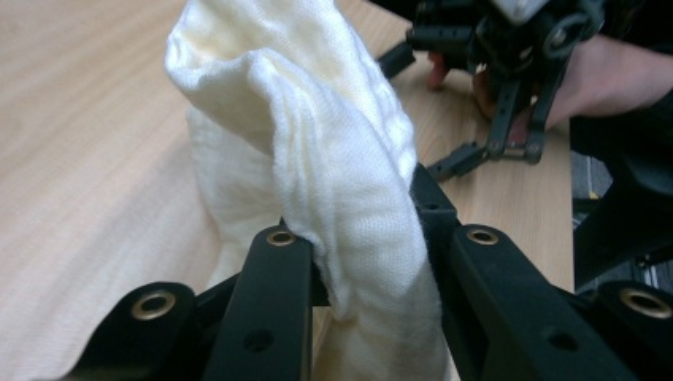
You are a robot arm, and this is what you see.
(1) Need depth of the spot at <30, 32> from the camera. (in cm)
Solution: The camera is 22.2 cm from the spot at <30, 32>.
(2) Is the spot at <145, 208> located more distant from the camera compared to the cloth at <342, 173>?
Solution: Yes
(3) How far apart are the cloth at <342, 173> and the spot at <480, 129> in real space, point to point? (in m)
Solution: I get 0.246 m.
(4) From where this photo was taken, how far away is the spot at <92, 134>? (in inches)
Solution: I'd say 7.7 in.
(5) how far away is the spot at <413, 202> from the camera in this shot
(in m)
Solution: Its depth is about 0.088 m.
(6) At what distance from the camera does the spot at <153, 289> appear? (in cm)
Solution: Roughly 6.2 cm from the viewpoint.
